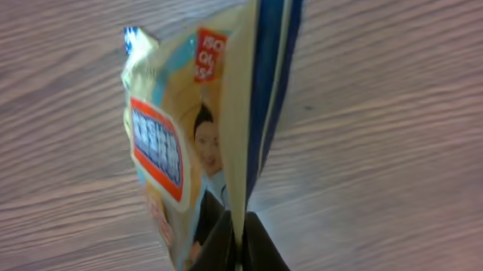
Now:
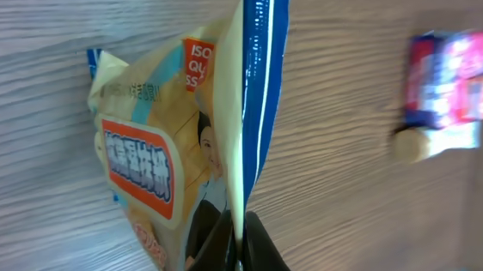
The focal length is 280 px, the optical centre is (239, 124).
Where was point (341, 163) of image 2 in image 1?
[481, 135]
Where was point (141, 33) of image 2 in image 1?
[221, 9]
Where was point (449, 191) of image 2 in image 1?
out of view
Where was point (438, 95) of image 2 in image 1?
out of view
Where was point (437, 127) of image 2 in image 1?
out of view
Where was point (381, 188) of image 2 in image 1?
out of view
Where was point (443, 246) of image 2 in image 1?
out of view
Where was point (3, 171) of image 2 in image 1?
[124, 147]
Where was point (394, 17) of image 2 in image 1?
out of view
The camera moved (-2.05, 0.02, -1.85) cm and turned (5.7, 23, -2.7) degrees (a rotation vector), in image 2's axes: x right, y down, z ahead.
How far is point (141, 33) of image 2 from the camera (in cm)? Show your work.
Match in image 1: (221, 9)
Lens distortion: small
Corrected for the turn = (221, 9) rotated by (-5.7, -23, 2.7) degrees = (107, 27)
Shift in x = 107 − 141 = -34 px
Pixels from centre = 107 − 239 = -132 px
Depth = (focal length × move right − pixels from centre × move ahead) / shift = (280 × (-2.05) − (-132) × (-1.85)) / (-34) = (-574 − 244.2) / (-34) = -818.2 / (-34) = 24.1 cm
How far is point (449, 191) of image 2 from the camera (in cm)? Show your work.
Match in image 1: out of view, so can't triangulate
Depth by eye ≈ 51.9 cm
